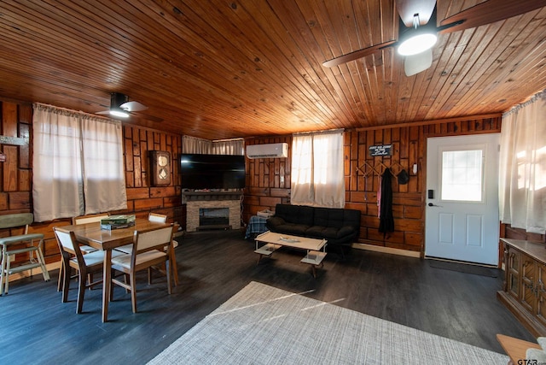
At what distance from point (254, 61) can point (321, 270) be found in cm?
298

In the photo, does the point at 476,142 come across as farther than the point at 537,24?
Yes

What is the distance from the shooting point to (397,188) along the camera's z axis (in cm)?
423

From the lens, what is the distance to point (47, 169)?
10.7 ft

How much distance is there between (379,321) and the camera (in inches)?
84.6

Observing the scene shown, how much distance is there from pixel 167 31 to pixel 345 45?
1.36 meters

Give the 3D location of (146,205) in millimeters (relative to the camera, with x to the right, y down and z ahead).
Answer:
(-2704, 492, 4660)

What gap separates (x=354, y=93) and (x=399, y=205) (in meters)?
2.58

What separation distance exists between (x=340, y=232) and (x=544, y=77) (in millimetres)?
3040

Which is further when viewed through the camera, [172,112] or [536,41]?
[172,112]

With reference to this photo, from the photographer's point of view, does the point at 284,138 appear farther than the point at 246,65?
Yes

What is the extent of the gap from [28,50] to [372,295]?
4.19m

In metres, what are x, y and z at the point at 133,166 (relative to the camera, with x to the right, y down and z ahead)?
(-2.86, -0.33, 4.47)

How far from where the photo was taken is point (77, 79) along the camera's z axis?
2377mm

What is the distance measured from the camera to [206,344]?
1.84 metres

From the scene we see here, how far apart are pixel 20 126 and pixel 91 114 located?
0.88 meters

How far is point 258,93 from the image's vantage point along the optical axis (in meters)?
2.76

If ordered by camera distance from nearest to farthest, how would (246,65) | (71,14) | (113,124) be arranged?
(71,14), (246,65), (113,124)

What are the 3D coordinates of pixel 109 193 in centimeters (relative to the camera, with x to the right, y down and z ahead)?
(-299, 20, 399)

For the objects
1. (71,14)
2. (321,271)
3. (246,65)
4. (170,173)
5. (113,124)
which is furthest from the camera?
(170,173)

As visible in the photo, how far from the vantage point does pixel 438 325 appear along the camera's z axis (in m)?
2.12

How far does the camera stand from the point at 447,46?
1.75 metres

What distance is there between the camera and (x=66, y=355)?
1.73m
